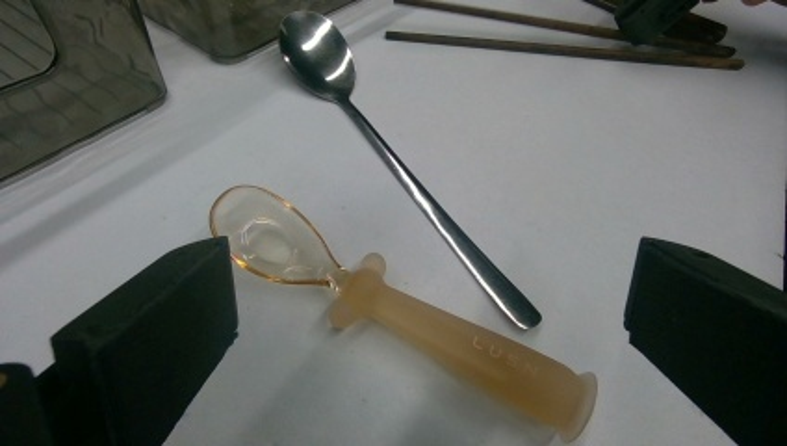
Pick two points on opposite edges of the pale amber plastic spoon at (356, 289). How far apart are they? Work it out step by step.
Physical span ≈ 14.1 cm
Opposite edges: (211, 208), (588, 421)
Span in the image = √((588 - 211)² + (421 - 208)²) = 433 px
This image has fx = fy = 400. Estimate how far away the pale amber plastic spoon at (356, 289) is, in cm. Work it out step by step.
Distance = focal length × physical span / span in the image = 400 × 14.1 / 433 = 13.0 cm
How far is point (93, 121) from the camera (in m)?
0.156
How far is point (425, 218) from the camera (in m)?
0.162
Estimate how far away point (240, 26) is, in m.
0.192
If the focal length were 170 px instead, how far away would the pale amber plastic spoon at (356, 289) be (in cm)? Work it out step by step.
Distance = focal length × physical span / span in the image = 170 × 14.1 / 433 = 5.5 cm
